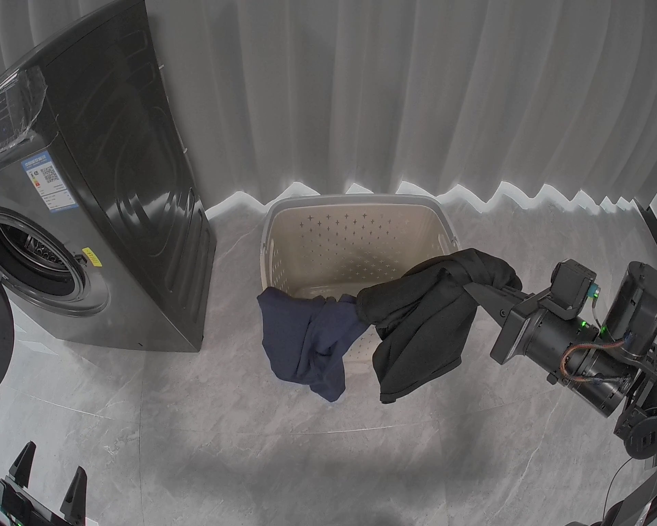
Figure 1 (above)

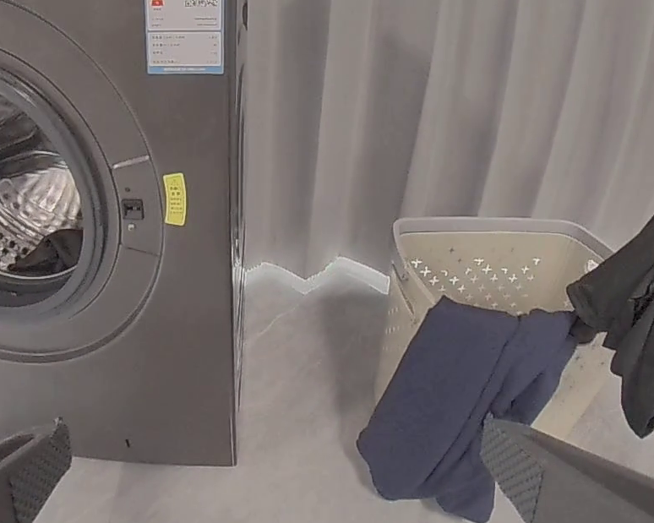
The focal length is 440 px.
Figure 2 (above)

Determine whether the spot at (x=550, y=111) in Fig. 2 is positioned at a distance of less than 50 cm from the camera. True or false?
False
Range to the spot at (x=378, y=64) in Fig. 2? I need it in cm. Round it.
94 cm
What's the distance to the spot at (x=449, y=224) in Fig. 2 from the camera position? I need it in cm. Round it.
72 cm
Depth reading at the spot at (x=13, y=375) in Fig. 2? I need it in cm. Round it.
51 cm
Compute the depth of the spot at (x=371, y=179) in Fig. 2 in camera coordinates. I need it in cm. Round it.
107 cm
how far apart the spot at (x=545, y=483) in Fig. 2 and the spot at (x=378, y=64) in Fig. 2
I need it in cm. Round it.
99 cm
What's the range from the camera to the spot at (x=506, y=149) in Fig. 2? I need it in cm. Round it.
101 cm
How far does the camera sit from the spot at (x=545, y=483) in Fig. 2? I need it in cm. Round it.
8 cm
